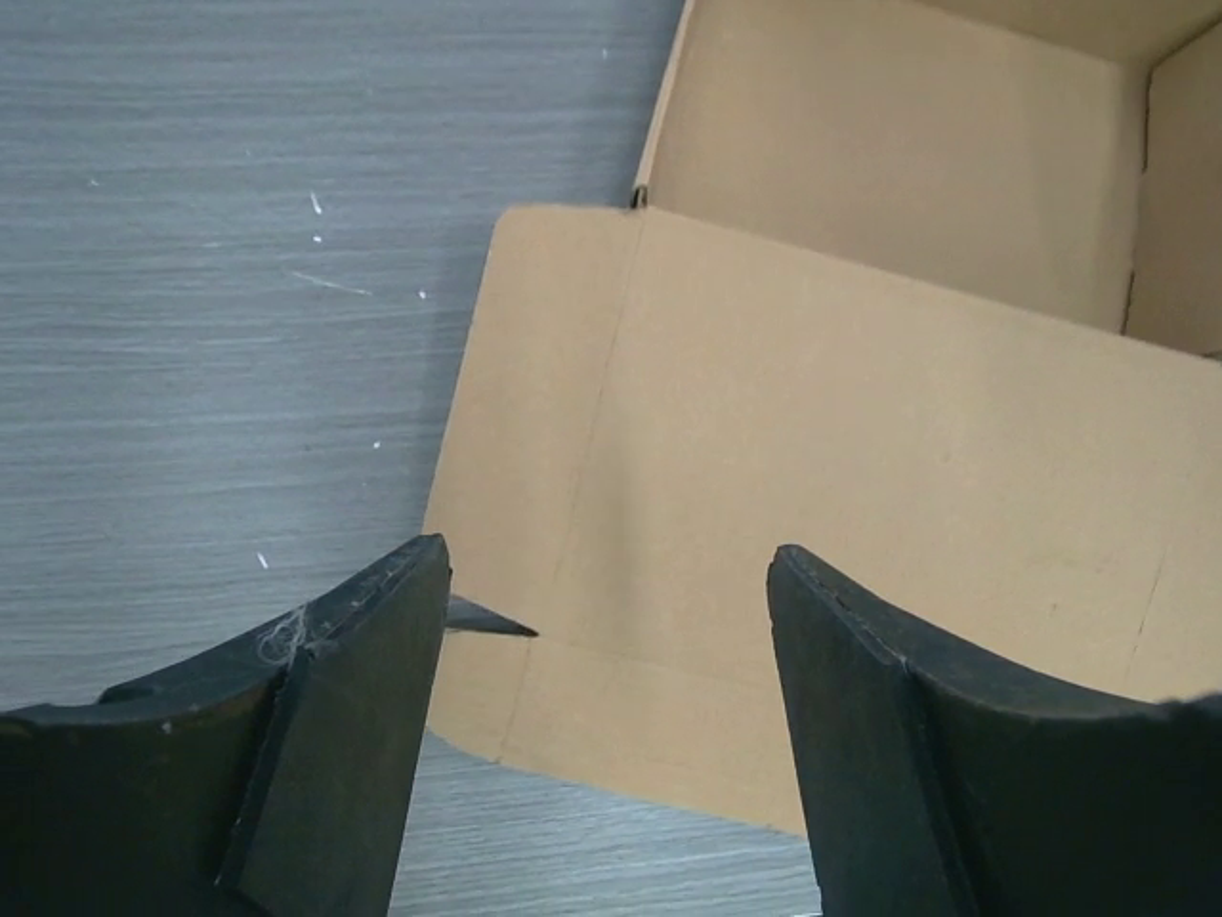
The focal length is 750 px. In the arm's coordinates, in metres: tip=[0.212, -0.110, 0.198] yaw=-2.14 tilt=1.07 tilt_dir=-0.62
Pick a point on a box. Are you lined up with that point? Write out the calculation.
Box: pixel (860, 319)
Spot straight below the gripper: (566, 573)
Gap right in the image ≈ 0.115 m
Gap up in the image ≈ 0.102 m
Image right, in the arm's axes = (cos(yaw), sin(yaw)) = (cos(-2.14), sin(-2.14)) = (-0.539, -0.842)
Image up, in the arm's axes = (-sin(yaw), cos(yaw)) = (0.842, -0.539)
Move = gap right · image right + gap up · image up = 0.115 · (-0.539, -0.842) + 0.102 · (0.842, -0.539) = (0.024, -0.152) m
New position = tip + move = (0.212, -0.110) + (0.024, -0.152) = (0.236, -0.262) m
Length of the move = √(0.024² + (-0.152)²) = 0.154 m
Lined up (within 0.02 m)? 0.154 ≥ 0.02, so no
